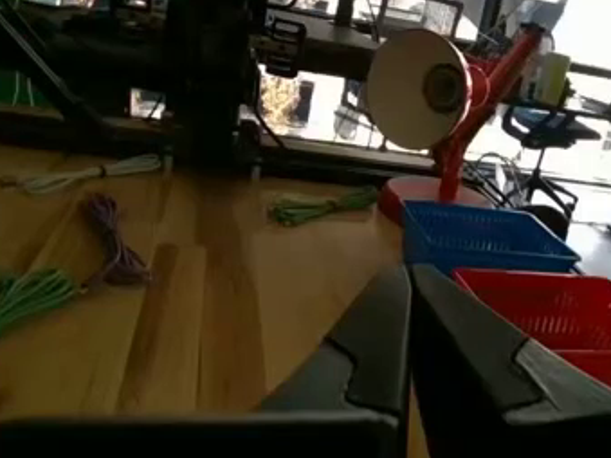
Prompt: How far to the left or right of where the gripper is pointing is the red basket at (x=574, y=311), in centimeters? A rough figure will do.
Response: 17 cm to the right

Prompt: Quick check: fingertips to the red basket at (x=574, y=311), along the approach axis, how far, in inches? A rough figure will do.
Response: approximately 13 in

